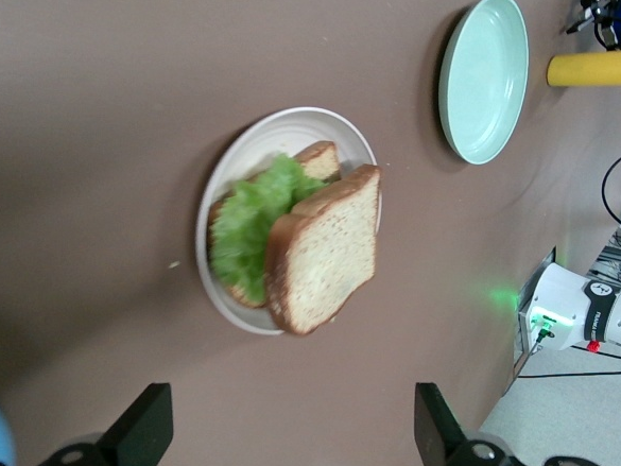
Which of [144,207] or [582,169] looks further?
[582,169]

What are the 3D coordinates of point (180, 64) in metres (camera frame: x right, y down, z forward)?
(-0.089, -0.115, 0.283)

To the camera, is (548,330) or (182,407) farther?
(548,330)

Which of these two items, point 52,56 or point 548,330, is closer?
point 52,56

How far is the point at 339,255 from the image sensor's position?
1.107 feet

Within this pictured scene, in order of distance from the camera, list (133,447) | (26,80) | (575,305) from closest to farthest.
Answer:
1. (133,447)
2. (26,80)
3. (575,305)

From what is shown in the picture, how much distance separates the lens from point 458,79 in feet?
1.598

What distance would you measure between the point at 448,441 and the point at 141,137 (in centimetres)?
25.6

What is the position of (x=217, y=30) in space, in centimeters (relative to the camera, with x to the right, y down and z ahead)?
(-6.6, -14.4, 29.4)

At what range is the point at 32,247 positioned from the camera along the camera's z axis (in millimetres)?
252

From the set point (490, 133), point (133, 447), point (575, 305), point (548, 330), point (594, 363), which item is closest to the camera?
point (133, 447)

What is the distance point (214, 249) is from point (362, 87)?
0.214 m

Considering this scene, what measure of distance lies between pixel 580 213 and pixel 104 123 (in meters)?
1.083

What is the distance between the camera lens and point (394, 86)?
42.6 cm

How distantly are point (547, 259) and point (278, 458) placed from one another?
2.476ft

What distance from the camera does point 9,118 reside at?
0.754 ft

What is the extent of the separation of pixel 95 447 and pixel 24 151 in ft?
0.642

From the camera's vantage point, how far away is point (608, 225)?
4.057 ft

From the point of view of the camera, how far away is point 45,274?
25.9 cm

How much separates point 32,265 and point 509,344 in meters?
0.897

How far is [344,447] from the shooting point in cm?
53.4

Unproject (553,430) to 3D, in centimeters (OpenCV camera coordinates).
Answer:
(54.6, 44.4, 89.9)

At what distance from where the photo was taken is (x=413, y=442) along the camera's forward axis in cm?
67.3
